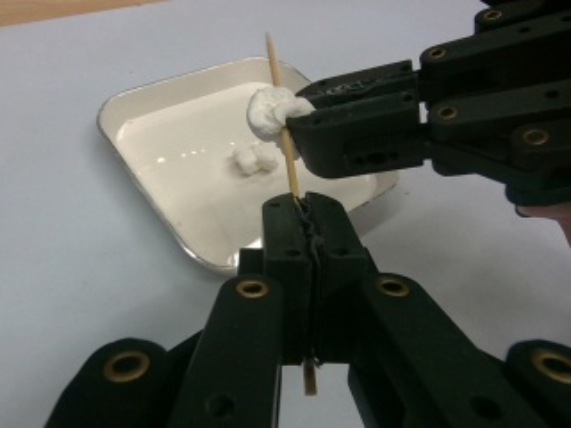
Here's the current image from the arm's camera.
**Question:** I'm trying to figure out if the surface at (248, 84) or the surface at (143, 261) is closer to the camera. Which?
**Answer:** the surface at (143, 261)

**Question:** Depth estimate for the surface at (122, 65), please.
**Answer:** 290 millimetres

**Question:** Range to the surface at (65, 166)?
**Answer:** 222 millimetres

